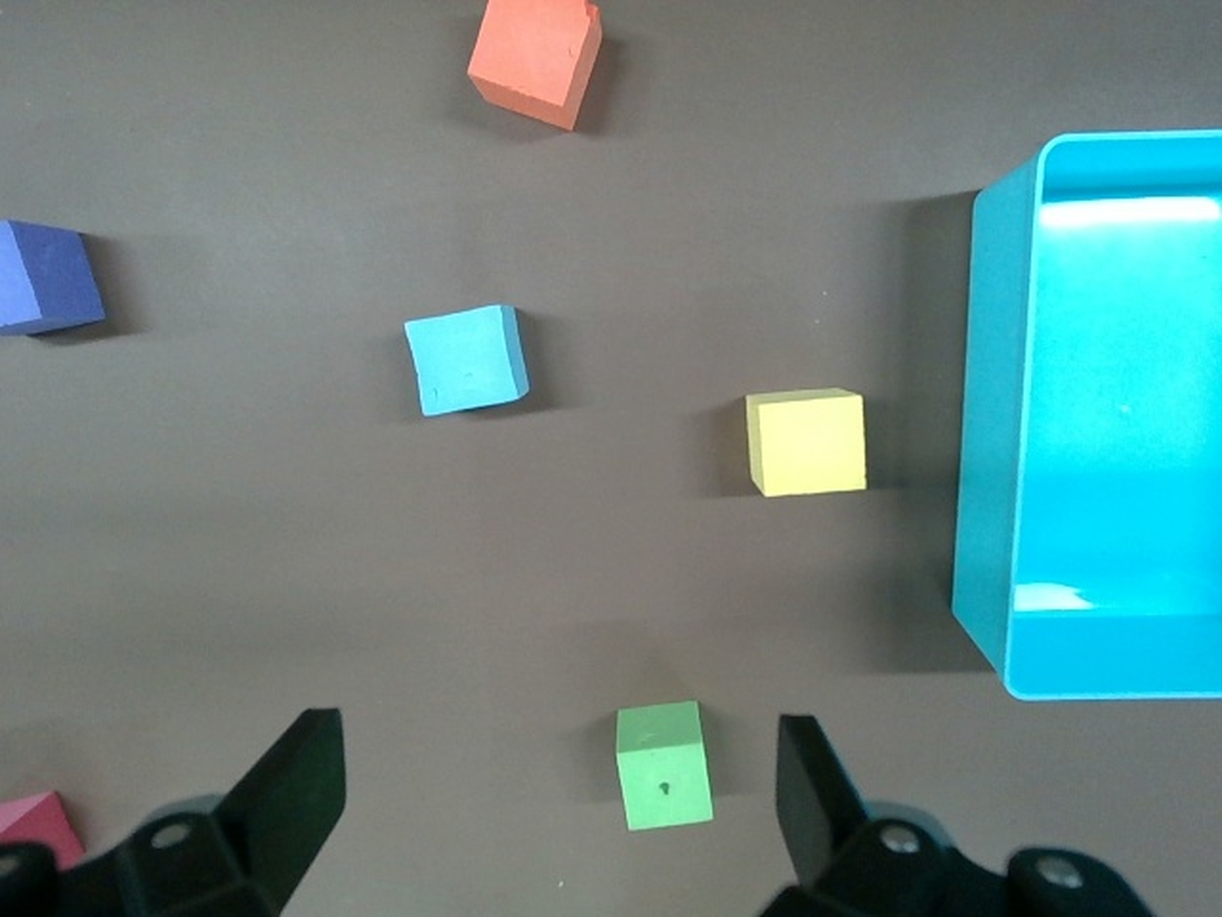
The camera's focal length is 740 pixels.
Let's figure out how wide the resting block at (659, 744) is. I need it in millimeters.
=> about 61mm
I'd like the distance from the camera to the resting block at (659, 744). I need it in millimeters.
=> about 515mm
